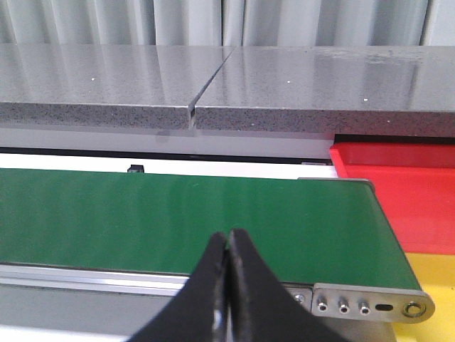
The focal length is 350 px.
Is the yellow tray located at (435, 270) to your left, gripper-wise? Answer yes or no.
no

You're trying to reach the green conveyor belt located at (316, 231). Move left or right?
right

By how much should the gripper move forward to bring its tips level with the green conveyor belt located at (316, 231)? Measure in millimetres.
roughly 164 millimetres

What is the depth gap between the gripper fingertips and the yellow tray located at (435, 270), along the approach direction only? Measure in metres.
roughly 0.177 metres

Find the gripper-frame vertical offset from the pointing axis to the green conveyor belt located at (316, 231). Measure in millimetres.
down: 89 millimetres

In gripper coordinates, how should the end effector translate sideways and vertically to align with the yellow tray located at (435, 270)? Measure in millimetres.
right: 192 millimetres, then down: 139 millimetres

